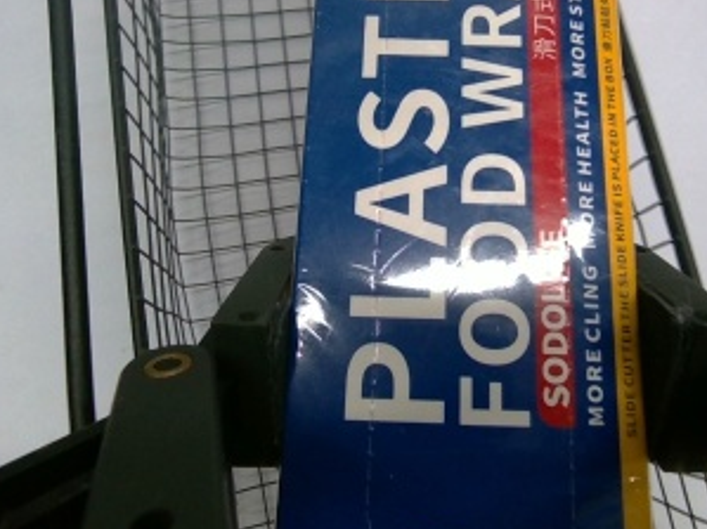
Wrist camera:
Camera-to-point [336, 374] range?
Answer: About 7.8 centimeters.
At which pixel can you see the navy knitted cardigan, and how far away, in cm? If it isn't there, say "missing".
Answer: missing
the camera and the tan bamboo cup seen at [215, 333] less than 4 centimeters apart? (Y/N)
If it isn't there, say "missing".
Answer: missing
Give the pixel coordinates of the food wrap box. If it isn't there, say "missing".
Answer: [466, 289]
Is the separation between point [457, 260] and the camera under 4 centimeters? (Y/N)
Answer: N.
